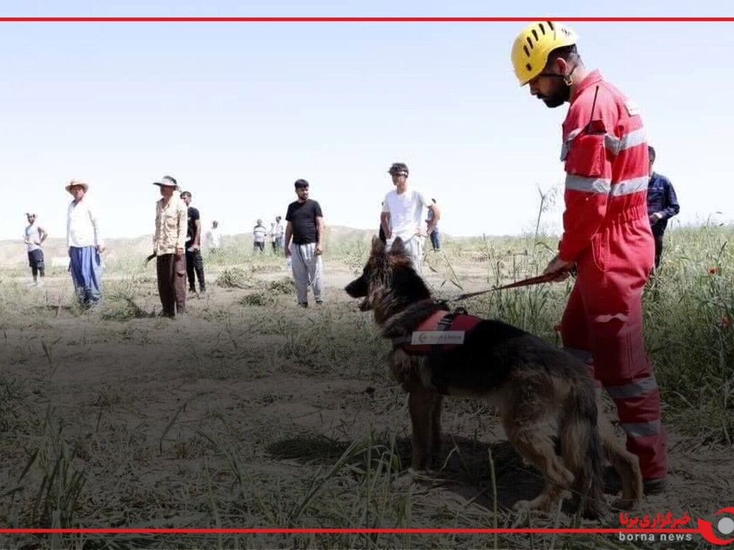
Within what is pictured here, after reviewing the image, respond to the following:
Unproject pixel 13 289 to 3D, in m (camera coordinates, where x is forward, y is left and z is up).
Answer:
(13.24, 7.40, -0.30)

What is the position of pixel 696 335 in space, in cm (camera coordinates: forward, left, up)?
(494, -262, -48)

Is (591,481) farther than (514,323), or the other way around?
(514,323)

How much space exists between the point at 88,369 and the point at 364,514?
476cm

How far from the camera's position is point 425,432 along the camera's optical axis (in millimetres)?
3525

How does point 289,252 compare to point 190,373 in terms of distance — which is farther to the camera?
point 289,252

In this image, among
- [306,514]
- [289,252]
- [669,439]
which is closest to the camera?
[306,514]

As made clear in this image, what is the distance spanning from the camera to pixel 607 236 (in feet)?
9.77

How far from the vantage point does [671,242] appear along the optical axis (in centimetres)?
765

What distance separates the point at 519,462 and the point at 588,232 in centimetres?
152

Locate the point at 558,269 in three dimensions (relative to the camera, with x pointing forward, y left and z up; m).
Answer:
(3.19, -0.98, 0.03)

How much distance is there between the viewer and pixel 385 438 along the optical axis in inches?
149

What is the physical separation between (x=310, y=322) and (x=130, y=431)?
361 cm

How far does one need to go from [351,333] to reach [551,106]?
4231 mm

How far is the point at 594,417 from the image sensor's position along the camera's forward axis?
2.89m

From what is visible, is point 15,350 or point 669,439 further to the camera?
point 15,350

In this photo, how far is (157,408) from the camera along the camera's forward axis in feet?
16.3

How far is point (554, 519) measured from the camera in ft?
9.44

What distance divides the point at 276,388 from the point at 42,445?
8.35 ft

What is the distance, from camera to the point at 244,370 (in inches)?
237

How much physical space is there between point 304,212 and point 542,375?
581 centimetres

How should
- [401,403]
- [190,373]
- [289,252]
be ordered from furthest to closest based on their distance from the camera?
[289,252], [190,373], [401,403]

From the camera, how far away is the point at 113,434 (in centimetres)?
413
